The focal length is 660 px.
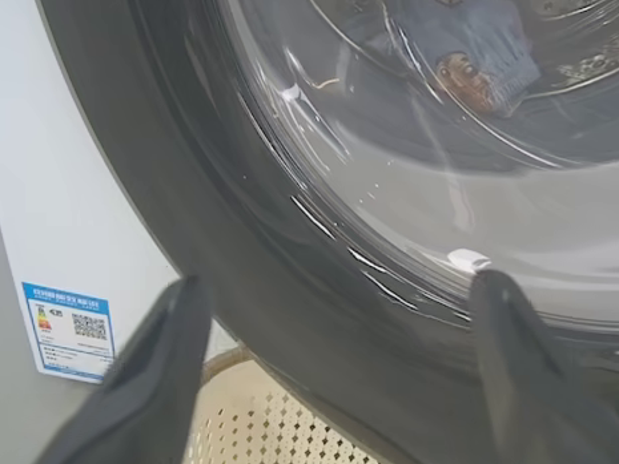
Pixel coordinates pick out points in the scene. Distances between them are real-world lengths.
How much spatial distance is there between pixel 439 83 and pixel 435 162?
0.050 metres

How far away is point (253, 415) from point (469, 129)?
27.1 centimetres

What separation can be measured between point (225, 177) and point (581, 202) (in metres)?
0.220

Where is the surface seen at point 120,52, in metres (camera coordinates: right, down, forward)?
(-0.094, -0.089, 0.324)

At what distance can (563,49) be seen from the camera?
386 millimetres

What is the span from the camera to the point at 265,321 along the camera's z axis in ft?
1.192

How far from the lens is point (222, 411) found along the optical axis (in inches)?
19.27

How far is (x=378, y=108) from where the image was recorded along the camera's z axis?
15.31 inches

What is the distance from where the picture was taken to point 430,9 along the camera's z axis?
15.84 inches

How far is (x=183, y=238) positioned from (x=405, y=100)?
0.512 ft

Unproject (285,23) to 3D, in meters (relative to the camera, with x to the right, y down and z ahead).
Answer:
(-0.014, -0.116, 0.356)

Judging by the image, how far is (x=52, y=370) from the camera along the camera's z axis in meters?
0.567

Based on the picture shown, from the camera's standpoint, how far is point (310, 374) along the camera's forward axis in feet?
1.152

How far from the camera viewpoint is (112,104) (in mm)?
343

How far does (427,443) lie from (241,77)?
0.209 metres

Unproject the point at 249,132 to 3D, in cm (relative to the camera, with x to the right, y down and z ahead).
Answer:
(-3.2, -5.4, 35.3)

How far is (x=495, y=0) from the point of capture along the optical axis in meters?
0.401
